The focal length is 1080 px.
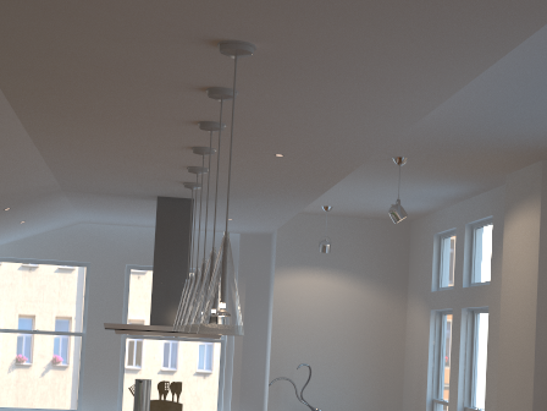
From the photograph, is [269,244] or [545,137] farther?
[269,244]

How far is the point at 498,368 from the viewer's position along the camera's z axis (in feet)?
23.4

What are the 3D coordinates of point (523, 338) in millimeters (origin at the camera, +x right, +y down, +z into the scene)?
(1578, 835, 6716)

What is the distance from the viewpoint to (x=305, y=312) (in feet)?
33.8

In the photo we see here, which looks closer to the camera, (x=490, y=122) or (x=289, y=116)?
(x=289, y=116)

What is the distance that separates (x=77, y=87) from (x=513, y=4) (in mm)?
2114

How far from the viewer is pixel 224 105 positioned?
4.77m

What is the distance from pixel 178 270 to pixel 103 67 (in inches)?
157

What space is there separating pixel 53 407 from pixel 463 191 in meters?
4.75

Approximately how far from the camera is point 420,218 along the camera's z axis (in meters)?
10.1

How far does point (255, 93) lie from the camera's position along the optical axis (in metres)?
4.49

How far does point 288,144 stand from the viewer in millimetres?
5636

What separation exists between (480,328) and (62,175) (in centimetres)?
341

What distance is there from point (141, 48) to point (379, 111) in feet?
4.00

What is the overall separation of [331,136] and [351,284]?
204 inches

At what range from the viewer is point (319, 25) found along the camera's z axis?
11.3ft

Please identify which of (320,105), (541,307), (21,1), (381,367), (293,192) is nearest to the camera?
(21,1)

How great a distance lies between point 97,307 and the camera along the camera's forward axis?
10.6 meters

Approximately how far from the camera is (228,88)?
4.43 meters

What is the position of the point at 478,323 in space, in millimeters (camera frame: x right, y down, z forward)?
(1626, 935, 8483)

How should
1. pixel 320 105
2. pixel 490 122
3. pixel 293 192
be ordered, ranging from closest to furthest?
pixel 320 105, pixel 490 122, pixel 293 192

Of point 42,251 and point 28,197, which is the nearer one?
point 28,197

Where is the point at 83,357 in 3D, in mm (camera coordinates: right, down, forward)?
(-1839, 1482, 10624)
